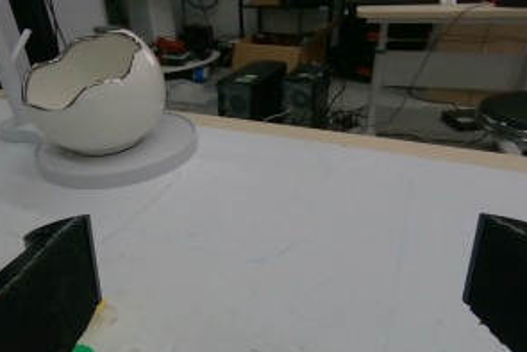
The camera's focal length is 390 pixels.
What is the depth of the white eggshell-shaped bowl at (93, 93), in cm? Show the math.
Physical size ≈ 12.5 cm
Edge pixels: (29, 118), (161, 74)
Size in the image = √((161 − 29)² + (118 − 74)²) = 139 px
Depth = focal length × physical size ÷ size in the image = 390 × 12.5 ÷ 139 = 35.1 cm
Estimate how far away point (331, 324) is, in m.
0.22
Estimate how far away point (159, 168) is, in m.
0.37
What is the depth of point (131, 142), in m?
0.38
